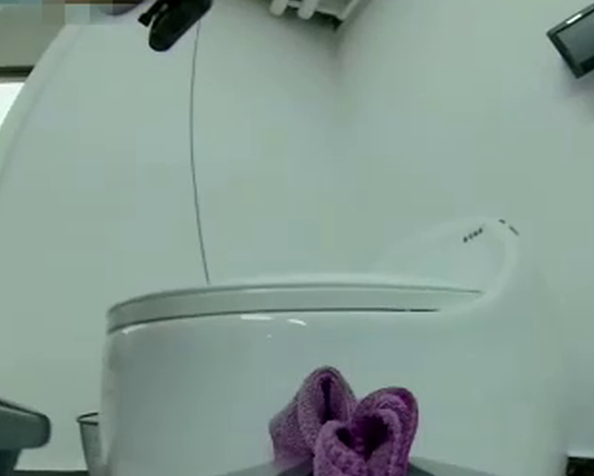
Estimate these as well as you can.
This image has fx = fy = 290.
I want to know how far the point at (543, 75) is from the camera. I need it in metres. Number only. 0.615
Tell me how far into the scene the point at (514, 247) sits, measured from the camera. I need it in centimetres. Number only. 33.4
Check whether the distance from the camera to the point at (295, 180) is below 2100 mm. yes
